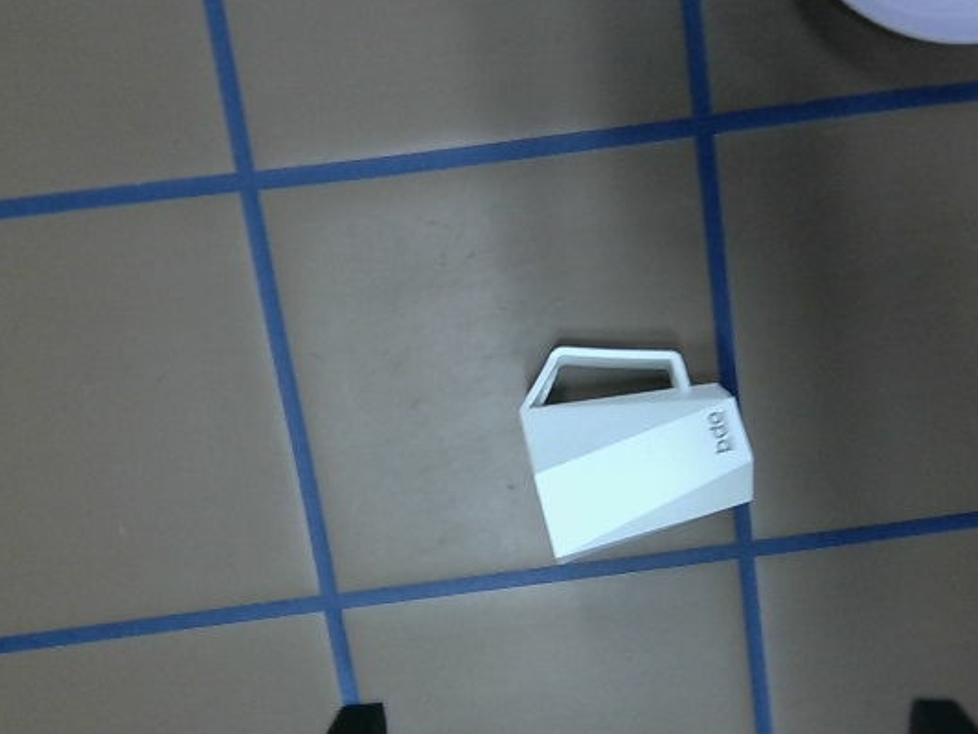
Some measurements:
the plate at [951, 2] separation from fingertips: 41.1 centimetres
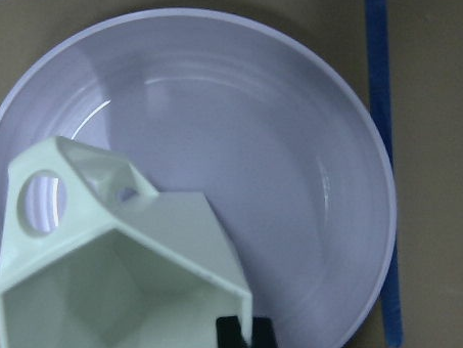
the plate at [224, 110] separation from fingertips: 11.1 centimetres
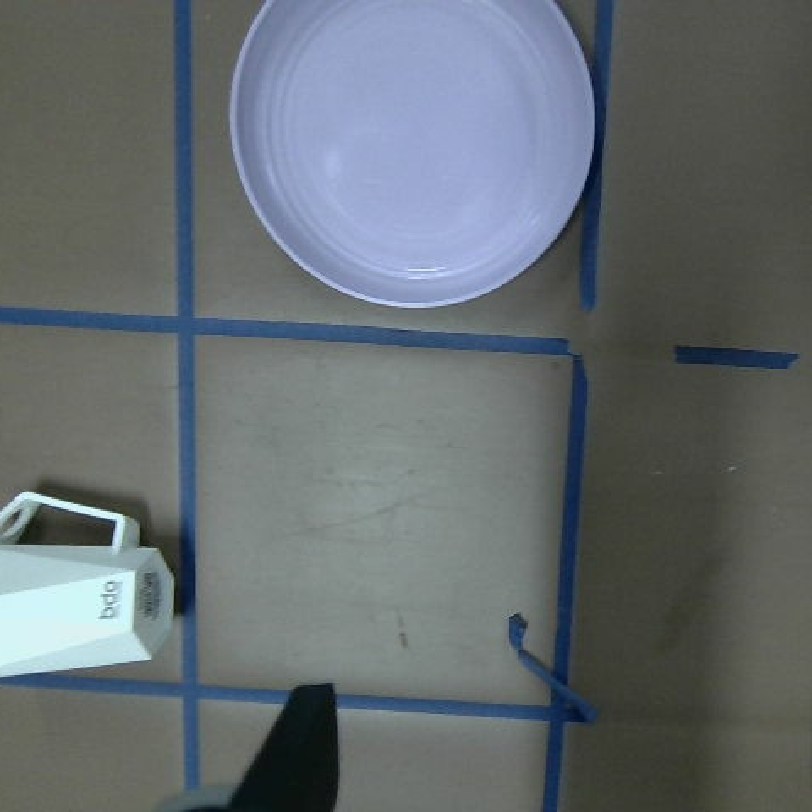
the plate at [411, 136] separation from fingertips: 36.7 centimetres
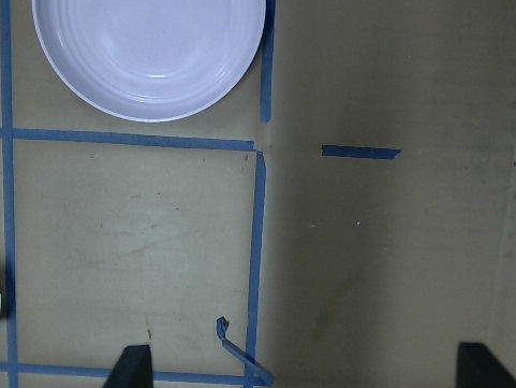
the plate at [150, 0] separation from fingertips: 36.9 centimetres
